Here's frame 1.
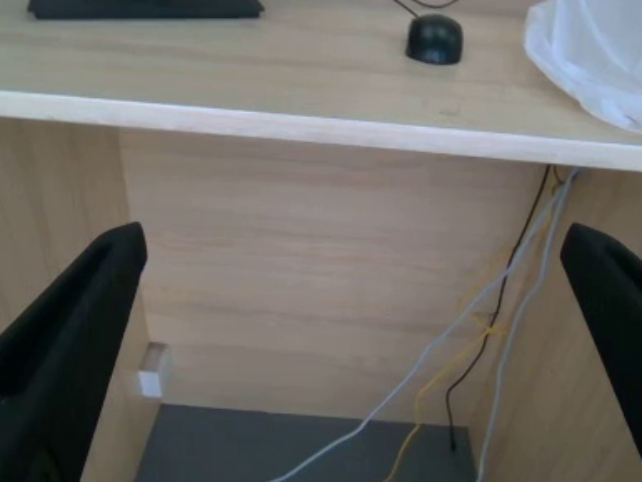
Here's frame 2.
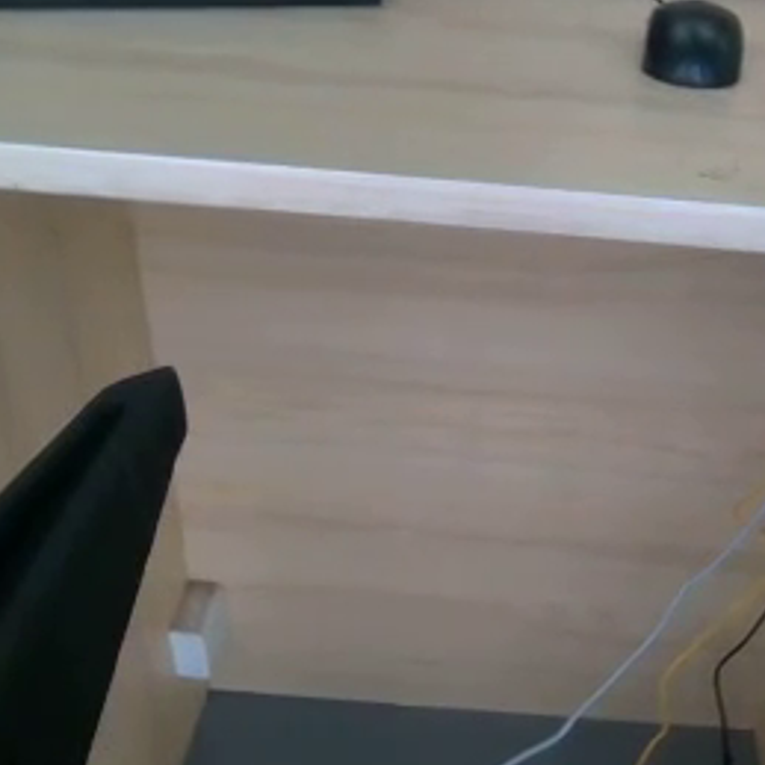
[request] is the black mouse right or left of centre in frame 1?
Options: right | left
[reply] right
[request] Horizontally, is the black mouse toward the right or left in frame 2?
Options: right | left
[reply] right
